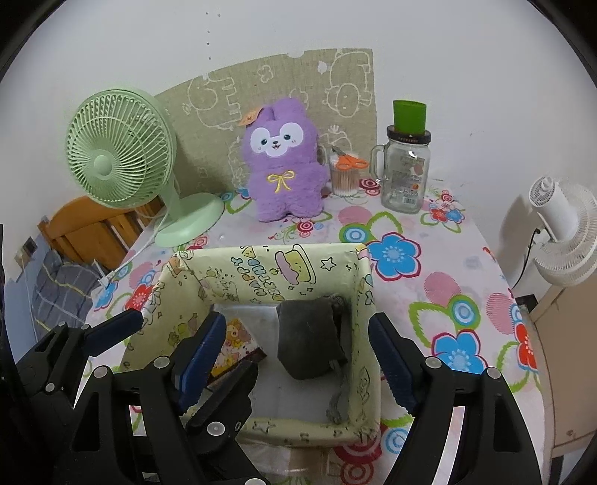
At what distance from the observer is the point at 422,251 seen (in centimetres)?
29.6

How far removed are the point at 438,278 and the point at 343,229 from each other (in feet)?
0.539

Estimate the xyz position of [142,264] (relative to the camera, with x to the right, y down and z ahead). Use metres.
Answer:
(-0.304, 0.018, 0.378)

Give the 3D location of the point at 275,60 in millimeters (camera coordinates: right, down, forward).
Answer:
(-39, -356, 307)

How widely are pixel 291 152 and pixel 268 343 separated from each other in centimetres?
28.2

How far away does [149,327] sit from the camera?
170 millimetres

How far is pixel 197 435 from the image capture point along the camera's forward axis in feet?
0.195

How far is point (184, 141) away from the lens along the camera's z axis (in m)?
0.430

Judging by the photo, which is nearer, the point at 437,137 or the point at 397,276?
the point at 397,276

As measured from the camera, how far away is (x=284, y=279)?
0.222 metres

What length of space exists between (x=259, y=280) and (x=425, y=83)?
46.3 centimetres

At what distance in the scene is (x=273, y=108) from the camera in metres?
0.360

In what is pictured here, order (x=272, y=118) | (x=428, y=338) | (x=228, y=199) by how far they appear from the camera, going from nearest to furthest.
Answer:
(x=428, y=338)
(x=272, y=118)
(x=228, y=199)

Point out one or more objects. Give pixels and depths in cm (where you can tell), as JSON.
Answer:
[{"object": "glass jar", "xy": [406, 175]}, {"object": "cotton-swab cup", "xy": [343, 175], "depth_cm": 39.2}, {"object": "grey drawstring pouch", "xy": [309, 335], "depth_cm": 18.3}, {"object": "green fan", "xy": [119, 149], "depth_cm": 22.3}, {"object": "flower-print bench", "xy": [440, 261], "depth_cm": 27.7}]

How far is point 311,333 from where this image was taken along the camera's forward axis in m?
0.184

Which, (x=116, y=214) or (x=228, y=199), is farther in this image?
(x=116, y=214)

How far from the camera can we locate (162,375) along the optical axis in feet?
0.214

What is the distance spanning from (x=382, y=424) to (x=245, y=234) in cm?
34.4
